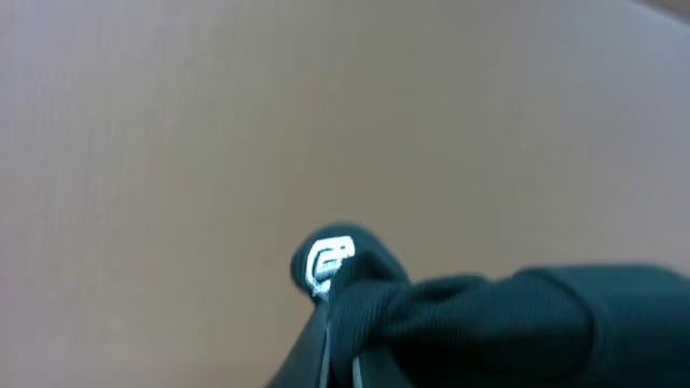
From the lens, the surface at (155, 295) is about 0.36 m away.
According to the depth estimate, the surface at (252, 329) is 0.39 m from the camera.
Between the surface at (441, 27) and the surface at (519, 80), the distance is 0.11 m.
